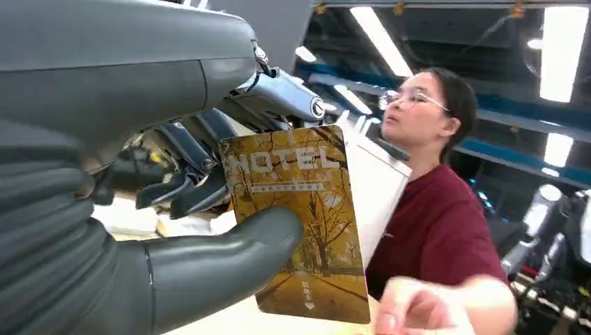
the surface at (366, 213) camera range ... 50.5 cm
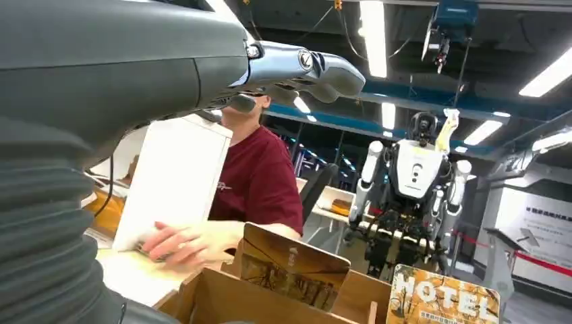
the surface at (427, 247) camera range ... 183.4 cm
